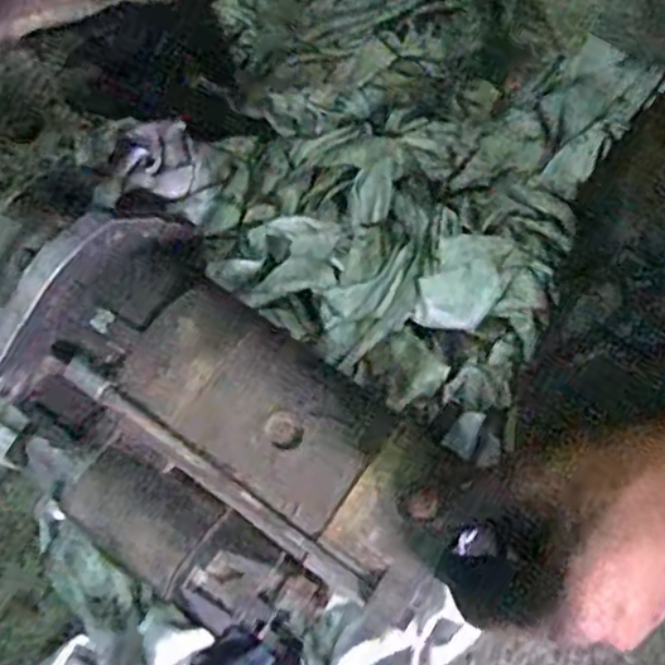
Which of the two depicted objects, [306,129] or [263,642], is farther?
[306,129]

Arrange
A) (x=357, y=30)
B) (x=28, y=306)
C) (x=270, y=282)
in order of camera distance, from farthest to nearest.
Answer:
(x=357, y=30) > (x=270, y=282) > (x=28, y=306)

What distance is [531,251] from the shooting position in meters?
0.438

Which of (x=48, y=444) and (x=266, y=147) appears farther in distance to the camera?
(x=266, y=147)

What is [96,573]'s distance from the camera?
1.335ft

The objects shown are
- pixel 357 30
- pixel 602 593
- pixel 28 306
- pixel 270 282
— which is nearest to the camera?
pixel 602 593

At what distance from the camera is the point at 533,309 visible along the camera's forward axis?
43.9 cm

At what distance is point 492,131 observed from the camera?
1.655 feet

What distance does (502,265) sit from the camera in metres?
0.437

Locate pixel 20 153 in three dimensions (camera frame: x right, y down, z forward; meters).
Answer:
(-0.221, -0.127, 0.529)

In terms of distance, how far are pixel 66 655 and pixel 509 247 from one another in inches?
12.74

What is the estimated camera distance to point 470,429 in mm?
409

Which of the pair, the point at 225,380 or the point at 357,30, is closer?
the point at 225,380

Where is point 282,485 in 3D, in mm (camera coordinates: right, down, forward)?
(-24, 72, 354)

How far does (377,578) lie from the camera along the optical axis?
13.46 inches

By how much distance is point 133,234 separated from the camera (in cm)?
39.2

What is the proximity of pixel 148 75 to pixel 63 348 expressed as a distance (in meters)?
0.265

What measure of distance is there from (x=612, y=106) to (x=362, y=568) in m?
0.376

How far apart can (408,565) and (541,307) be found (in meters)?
0.181

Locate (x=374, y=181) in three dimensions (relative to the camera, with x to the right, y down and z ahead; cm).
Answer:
(2.5, -9.0, 44.0)

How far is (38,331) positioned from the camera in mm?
371

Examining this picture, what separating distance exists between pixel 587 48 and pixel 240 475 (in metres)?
0.405

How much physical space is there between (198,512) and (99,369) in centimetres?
8.8
